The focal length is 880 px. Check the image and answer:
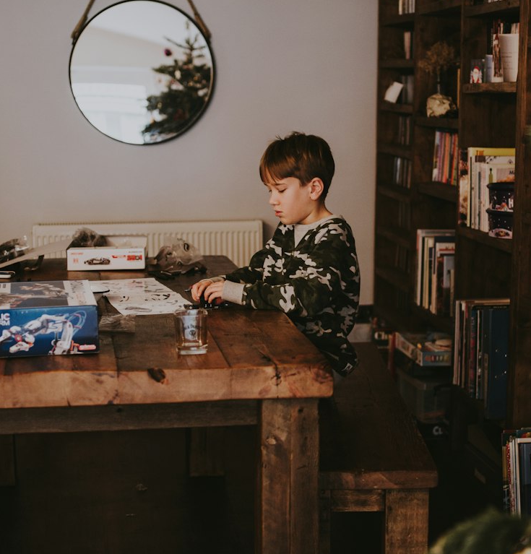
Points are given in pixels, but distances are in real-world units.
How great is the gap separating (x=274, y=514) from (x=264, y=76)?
3.11 m

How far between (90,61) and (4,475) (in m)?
2.14

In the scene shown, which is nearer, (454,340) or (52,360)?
(52,360)

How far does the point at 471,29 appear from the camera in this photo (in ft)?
10.2

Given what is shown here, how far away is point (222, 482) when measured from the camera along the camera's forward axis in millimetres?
2943

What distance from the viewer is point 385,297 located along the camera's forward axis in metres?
4.62

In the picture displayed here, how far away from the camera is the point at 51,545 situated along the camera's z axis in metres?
2.52

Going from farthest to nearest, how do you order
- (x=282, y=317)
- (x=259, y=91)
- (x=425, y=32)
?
(x=259, y=91) → (x=425, y=32) → (x=282, y=317)

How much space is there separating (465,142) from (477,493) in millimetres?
1212

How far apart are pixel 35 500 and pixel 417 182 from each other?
80.1 inches

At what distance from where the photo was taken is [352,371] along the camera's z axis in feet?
7.81

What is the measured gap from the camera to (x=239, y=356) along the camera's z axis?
5.44 feet

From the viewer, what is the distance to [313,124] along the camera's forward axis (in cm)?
451

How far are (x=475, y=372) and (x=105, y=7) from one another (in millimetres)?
2493

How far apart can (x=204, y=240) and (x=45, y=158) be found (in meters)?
0.87

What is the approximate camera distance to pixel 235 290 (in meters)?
2.13

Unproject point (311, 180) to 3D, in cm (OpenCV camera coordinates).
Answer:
(12, -25, 231)

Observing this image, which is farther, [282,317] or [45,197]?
[45,197]

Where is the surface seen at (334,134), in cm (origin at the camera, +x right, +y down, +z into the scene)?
(35, -73, 453)

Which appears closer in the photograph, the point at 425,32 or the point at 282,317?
the point at 282,317

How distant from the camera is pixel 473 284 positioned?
323cm

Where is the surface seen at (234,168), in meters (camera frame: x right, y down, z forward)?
(-0.16, -0.55, 4.46)

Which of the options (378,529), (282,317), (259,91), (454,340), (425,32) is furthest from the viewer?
(259,91)
